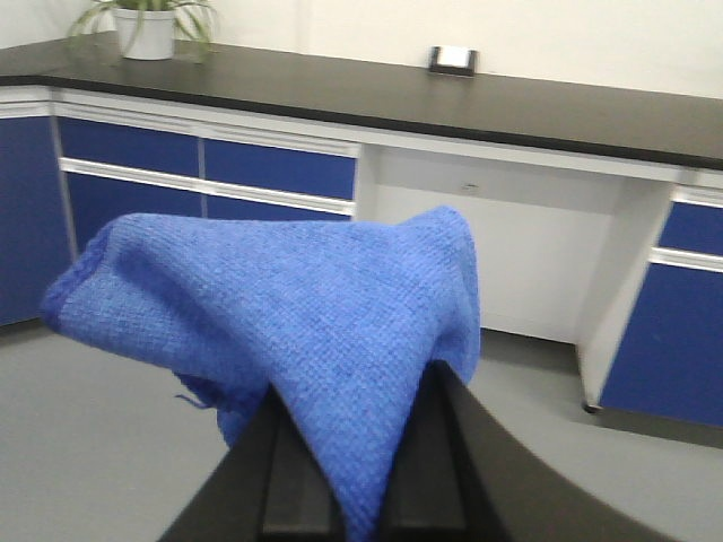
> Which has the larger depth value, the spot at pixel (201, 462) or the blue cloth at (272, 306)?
The spot at pixel (201, 462).
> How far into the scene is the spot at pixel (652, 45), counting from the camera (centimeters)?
168.6 centimeters.
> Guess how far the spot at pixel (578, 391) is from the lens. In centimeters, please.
163.5 centimeters.
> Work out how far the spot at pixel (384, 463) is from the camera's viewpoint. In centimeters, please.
8.5 centimeters.
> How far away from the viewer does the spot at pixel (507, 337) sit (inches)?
72.6 inches.
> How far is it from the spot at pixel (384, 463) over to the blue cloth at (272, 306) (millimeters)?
36 millimeters.
